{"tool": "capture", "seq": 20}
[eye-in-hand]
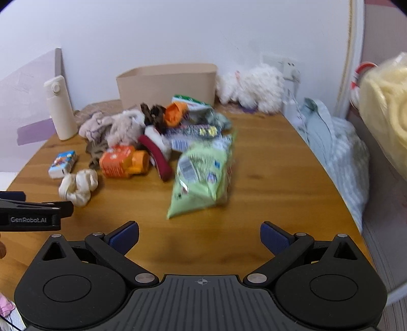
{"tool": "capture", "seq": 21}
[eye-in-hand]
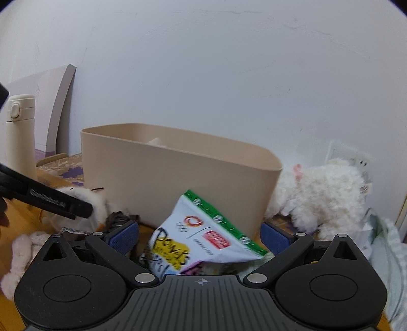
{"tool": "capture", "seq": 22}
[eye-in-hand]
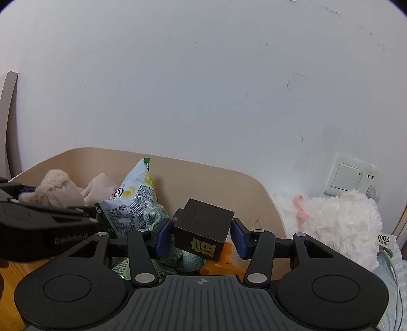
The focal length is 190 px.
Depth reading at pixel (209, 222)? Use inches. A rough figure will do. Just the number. 5
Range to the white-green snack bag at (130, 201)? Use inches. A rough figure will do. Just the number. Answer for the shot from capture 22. 8
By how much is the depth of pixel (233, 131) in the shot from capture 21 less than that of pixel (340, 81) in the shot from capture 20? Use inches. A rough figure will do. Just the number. 5
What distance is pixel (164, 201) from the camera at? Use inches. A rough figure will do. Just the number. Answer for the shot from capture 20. 11
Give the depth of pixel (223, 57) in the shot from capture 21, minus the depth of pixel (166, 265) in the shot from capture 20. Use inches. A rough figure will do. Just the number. 7
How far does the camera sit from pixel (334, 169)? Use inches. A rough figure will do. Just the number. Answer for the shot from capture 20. 17
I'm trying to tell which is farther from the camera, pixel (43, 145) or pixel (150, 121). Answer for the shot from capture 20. pixel (43, 145)
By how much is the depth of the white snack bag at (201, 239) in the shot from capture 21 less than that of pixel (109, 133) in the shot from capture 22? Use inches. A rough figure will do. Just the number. 6
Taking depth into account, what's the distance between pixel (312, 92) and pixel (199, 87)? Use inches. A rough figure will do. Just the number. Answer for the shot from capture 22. 7
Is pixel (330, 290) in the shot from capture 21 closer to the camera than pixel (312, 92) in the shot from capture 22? Yes
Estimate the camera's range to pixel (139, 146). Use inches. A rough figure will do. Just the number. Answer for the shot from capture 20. 13
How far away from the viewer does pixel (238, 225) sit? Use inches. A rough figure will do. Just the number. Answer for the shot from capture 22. 5
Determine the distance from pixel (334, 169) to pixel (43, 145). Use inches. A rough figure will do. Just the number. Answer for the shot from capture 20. 34
